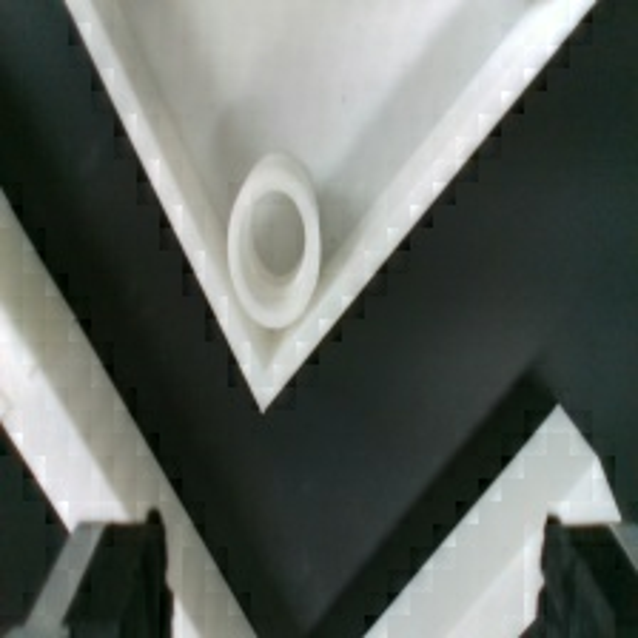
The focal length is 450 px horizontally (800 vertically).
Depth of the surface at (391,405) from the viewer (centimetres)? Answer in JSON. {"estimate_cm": 19.8}
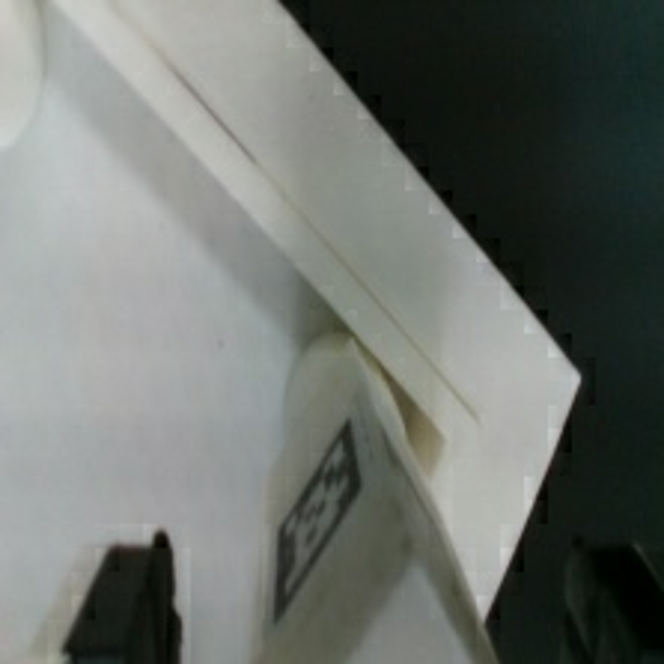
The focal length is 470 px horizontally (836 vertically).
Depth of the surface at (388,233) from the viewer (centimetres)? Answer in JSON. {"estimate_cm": 11.5}
